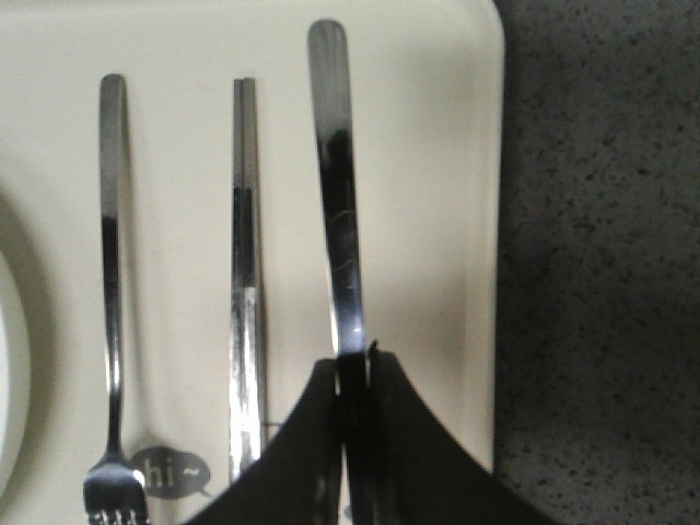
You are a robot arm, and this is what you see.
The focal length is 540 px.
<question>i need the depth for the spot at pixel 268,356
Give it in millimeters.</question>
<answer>Approximately 193 mm.</answer>
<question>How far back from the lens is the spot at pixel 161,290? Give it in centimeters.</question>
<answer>Depth: 20 cm.</answer>
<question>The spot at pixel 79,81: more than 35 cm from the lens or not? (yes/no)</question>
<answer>No</answer>
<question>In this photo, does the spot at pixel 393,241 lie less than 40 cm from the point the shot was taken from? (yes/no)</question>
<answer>Yes</answer>
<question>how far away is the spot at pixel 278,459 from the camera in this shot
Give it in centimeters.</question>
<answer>Around 8 cm.</answer>
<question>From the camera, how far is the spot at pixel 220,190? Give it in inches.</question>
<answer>The camera is 8 in from the spot at pixel 220,190.</answer>
